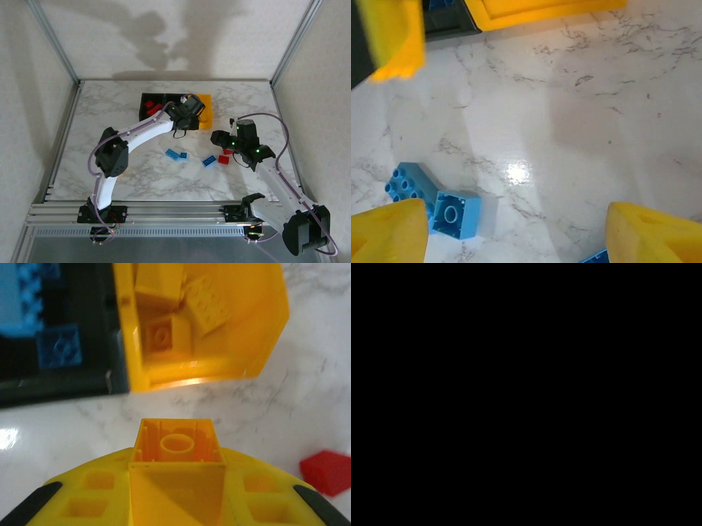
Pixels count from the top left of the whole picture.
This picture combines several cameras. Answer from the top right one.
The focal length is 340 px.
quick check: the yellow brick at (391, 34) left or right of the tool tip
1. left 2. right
1
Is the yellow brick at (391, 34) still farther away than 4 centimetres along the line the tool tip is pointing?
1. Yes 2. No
1
